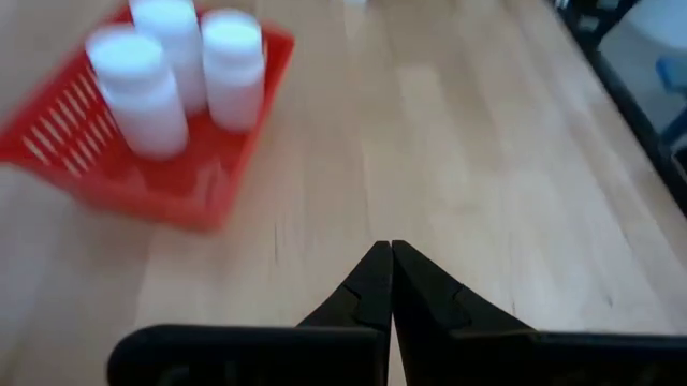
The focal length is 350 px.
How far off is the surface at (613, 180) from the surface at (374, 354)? approx. 413 millimetres
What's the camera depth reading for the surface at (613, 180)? approx. 348 millimetres
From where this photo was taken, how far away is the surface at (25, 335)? approx. 174 millimetres
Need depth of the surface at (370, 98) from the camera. approx. 324 millimetres
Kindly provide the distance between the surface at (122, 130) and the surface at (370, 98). approx. 202 millimetres
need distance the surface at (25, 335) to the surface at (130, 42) approx. 164 millimetres
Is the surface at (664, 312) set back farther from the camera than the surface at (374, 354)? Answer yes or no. yes
